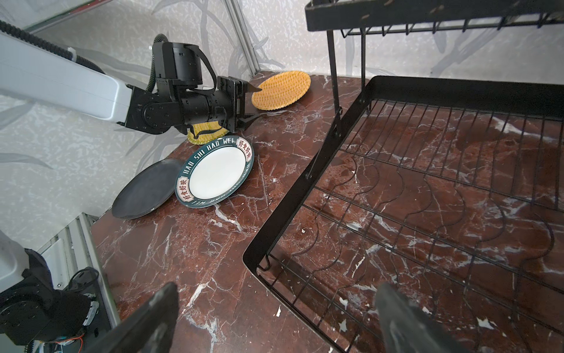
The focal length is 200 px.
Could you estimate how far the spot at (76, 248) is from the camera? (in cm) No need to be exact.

approx. 48 centimetres

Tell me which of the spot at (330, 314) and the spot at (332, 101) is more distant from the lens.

the spot at (332, 101)

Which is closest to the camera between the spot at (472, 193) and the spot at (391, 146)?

the spot at (472, 193)

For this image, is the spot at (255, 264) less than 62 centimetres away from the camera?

yes

